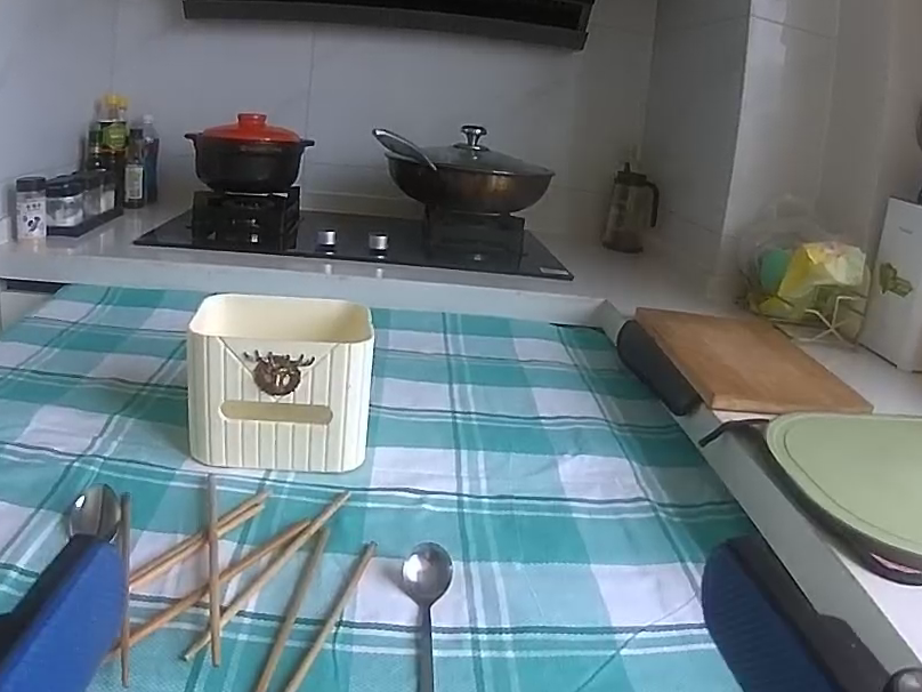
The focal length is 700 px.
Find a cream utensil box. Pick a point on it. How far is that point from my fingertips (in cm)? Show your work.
Where the fingertips would meet: at (416, 524), depth ≈ 12.9 cm
Cream utensil box: at (280, 372), depth ≈ 58.9 cm
Ahead = object depth - fingertip depth = 58.9 - 12.9 = 46.0 cm
Right of the fingertips ≈ -11.2 cm
Down from the fingertips ≈ -0.1 cm
Distance = √(ahead² + right² + down²) = √(46.0² + (-11.2)² + (-0.1)²) = 47.3 cm
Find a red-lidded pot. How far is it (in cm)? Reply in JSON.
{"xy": [253, 157], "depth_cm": 124.6}
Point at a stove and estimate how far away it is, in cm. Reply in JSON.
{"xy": [223, 224], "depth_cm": 126.9}
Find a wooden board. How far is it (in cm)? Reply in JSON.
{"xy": [749, 368], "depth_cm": 76.0}
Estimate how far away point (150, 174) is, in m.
1.507
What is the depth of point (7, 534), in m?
0.465
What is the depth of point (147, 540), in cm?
49.5
